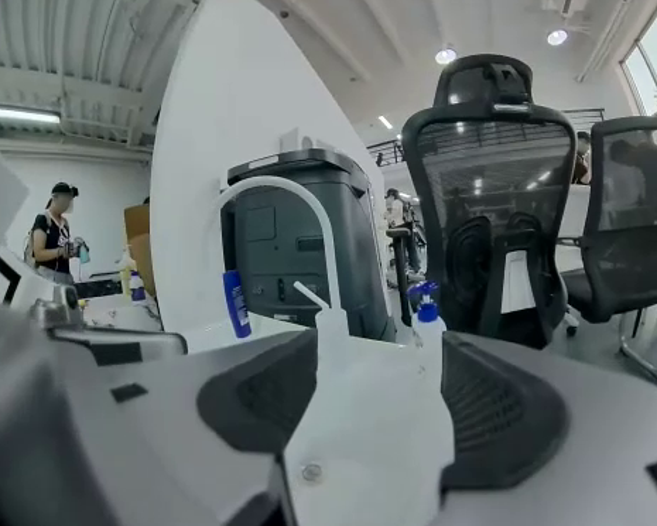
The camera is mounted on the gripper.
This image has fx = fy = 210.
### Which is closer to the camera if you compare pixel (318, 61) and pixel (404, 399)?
Pixel (404, 399) is closer.

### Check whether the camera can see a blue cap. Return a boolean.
True

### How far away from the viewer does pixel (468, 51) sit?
Estimated at 2.74 m.

